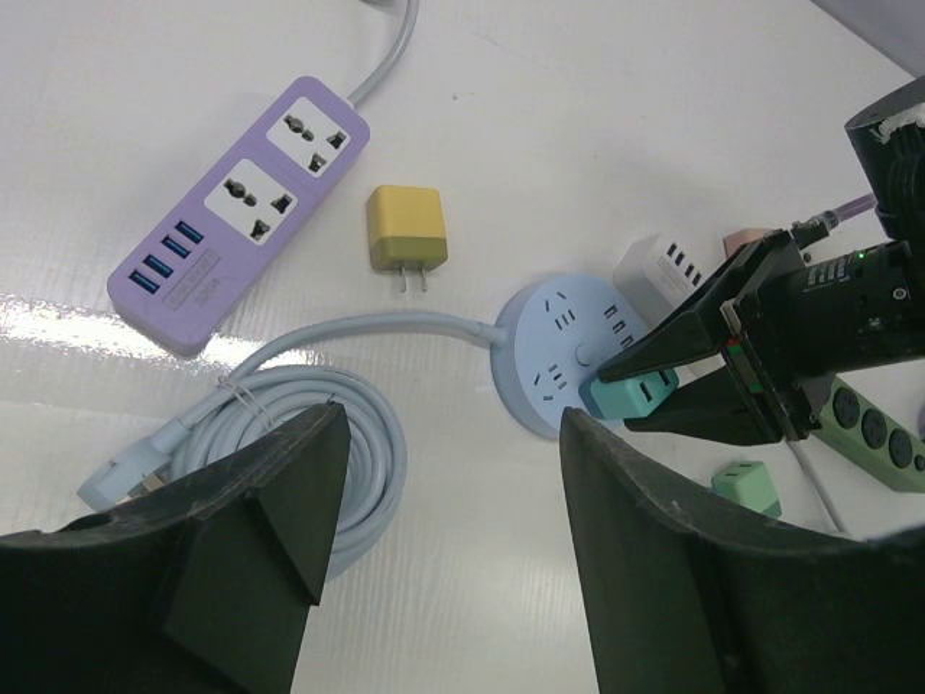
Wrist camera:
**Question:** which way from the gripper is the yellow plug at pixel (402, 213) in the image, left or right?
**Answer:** left

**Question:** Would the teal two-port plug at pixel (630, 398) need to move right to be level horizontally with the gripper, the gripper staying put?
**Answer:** no

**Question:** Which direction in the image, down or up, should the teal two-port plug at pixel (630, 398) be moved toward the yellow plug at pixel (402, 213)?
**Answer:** up

